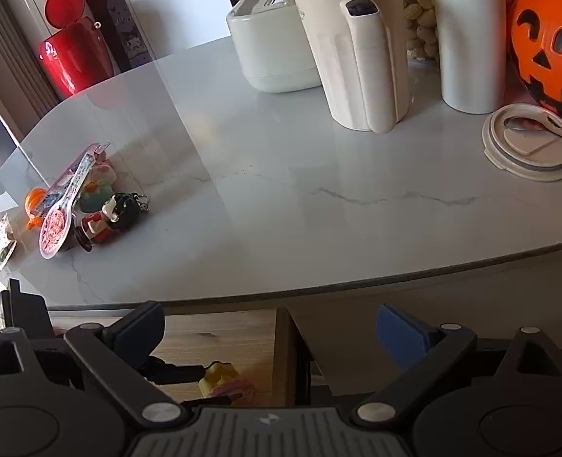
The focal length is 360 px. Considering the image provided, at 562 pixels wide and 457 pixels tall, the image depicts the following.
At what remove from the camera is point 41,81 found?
137.0 cm

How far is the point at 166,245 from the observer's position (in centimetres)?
24.5

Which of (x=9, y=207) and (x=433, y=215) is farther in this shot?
(x=9, y=207)

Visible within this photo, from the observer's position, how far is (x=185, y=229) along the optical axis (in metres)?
0.250

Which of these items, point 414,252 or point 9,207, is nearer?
point 414,252

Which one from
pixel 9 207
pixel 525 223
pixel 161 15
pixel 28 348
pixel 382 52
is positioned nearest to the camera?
pixel 28 348

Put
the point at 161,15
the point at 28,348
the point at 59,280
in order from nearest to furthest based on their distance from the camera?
1. the point at 28,348
2. the point at 59,280
3. the point at 161,15

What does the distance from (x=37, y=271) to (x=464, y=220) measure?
32.8cm

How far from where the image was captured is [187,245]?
23.9 centimetres

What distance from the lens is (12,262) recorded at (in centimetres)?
29.2

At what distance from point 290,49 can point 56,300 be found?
0.314 m

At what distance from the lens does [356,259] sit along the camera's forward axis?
197 millimetres

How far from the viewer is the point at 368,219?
212mm

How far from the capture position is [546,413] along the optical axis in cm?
4.8

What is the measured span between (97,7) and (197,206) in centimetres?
188.5

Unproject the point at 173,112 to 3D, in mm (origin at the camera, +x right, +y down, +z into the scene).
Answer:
(-125, -136, 402)

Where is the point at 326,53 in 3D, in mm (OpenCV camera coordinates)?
(36, -136, 262)

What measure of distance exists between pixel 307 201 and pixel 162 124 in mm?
236

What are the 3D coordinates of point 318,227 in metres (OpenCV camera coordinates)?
(0.023, 0.000, 0.219)

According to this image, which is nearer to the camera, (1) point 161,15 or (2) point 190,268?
(2) point 190,268

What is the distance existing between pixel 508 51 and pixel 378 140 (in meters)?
0.155

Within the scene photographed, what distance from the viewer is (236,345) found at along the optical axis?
0.241 m

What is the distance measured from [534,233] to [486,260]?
3.6 cm
